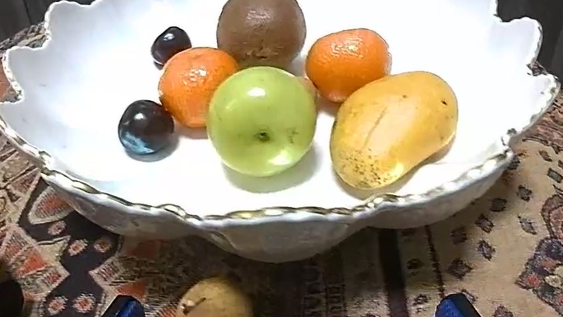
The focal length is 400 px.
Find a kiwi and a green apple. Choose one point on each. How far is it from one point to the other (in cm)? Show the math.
Kiwi: at (262, 21), depth ~ 21.3 cm
Green apple: at (262, 112), depth ~ 15.8 cm
Gap across the image ~ 6.3 cm
Depth gap = 21.3 - 15.8 = 5.5 cm
Total distance = sqrt(gap across the image**2 + depth gap**2) = sqrt(6.3**2 + 5.5**2) = 8.4 cm
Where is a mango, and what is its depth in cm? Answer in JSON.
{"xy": [400, 118], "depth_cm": 16.2}
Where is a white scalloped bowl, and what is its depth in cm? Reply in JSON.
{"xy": [75, 83], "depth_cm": 20.4}
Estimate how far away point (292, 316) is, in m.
0.145
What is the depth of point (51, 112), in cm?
17.3
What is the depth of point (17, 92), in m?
0.155
